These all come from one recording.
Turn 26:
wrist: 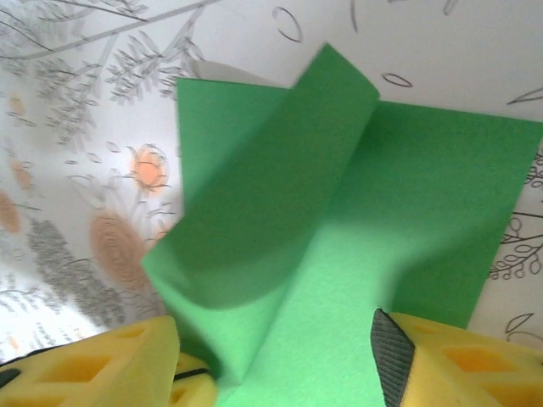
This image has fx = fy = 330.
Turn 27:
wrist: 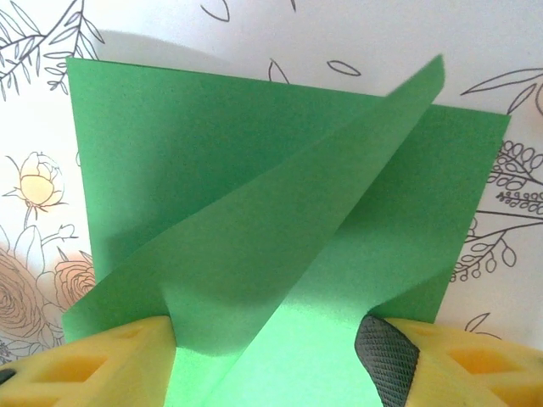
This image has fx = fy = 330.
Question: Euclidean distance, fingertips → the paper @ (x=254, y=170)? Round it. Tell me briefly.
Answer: Straight-line range from the fingertips to the paper @ (x=254, y=170): 0.05 m.

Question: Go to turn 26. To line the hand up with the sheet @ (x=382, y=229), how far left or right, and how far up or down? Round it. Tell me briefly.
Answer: To aim the arm at the sheet @ (x=382, y=229), jog it 0.03 m right and 0.03 m up.

